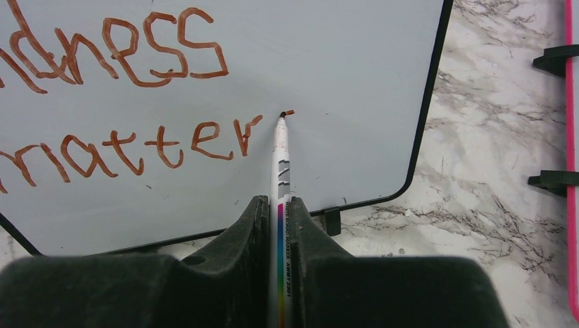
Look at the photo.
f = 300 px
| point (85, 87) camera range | 6.0 inches. |
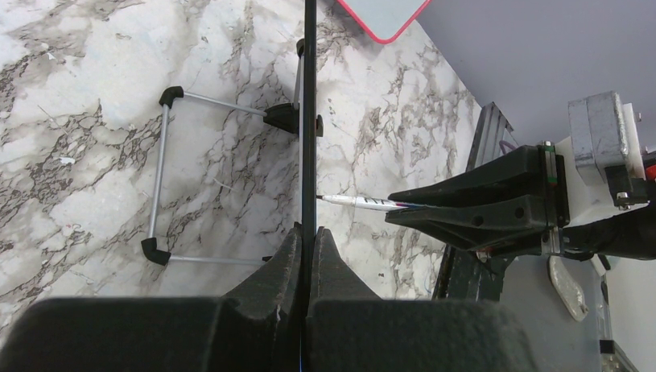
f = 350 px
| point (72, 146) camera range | 10.1 inches. |
